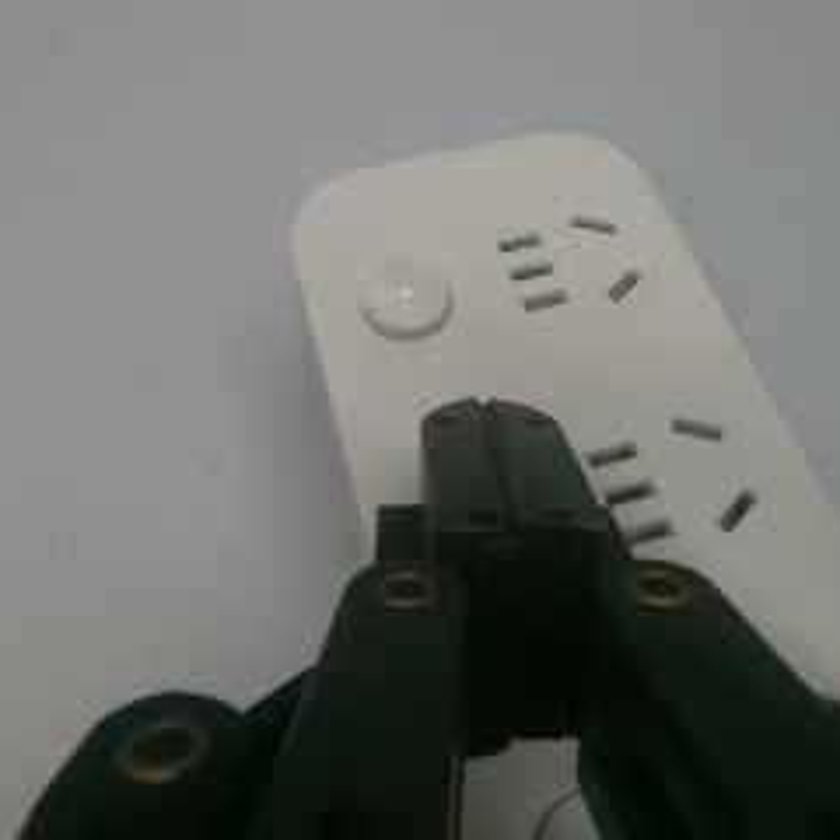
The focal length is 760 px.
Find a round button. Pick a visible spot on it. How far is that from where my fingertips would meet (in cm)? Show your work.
Where the fingertips would meet: pixel (458, 463), depth ≈ 11.2 cm
Round button: pixel (407, 288), depth ≈ 13.4 cm
Forward = object depth − fingertip depth = 13.4 − 11.2 = 2.2 cm
Right of the fingertips ≈ -0.7 cm
Down from the fingertips ≈ -2.9 cm
Distance = √(forward² + right² + down²) = √(2.2² + (-0.7)² + (-2.9)²) = 3.7 cm
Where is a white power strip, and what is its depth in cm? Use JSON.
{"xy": [505, 285], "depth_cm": 13.8}
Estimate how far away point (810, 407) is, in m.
0.160
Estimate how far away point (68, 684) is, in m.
0.131
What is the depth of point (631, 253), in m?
0.142
